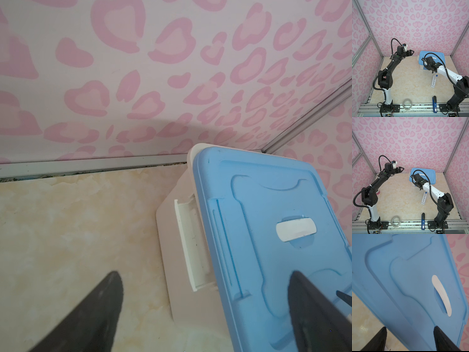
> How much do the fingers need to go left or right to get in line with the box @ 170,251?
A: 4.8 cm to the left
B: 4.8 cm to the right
A
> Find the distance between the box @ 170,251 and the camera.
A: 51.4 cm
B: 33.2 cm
B
